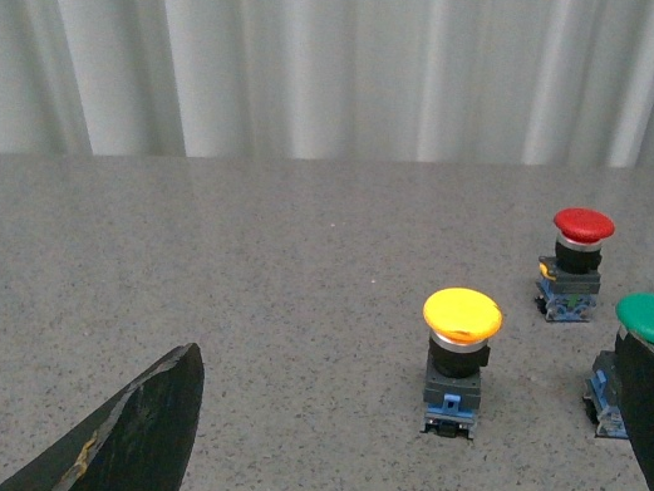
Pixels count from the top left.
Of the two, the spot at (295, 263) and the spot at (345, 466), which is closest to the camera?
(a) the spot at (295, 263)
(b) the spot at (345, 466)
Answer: b
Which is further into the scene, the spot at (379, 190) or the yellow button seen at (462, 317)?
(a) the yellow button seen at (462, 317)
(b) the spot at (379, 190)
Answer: b
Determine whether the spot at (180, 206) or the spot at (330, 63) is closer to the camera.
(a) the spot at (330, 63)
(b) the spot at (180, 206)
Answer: b
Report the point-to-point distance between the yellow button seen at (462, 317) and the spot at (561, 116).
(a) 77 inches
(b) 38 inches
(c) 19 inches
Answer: c
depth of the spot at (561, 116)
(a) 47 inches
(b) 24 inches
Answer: b
